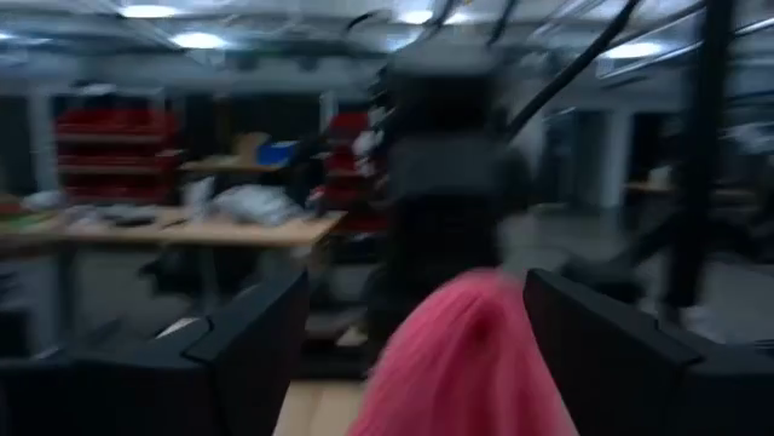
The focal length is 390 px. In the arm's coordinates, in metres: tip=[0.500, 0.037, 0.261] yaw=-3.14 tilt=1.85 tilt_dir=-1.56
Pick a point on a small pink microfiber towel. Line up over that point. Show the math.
Small pink microfiber towel: pixel (468, 353)
Going straight down, the gripper lands at: (423, 377)
Gap right in the picture ≈ 0.015 m
Gap up in the picture ≈ 0.010 m
Picture right, in the arm's axes = (cos(yaw), sin(yaw)) = (cos(-3.14), sin(-3.14)) = (-1.000, -0.002)
Picture up, in the arm's axes = (-sin(yaw), cos(yaw)) = (0.002, -1.000)
Move = gap right · picture right + gap up · picture up = 0.015 · (-1.000, -0.002) + 0.010 · (0.002, -1.000) = (-0.015, -0.010) m
New position = tip + move = (0.500, 0.037) + (-0.015, -0.010) = (0.485, 0.027) m
Distance to move = √((-0.015)² + (-0.010)²) = 0.018 m
Lined up already (within 0.02 m)? 0.018 < 0.02, so yes
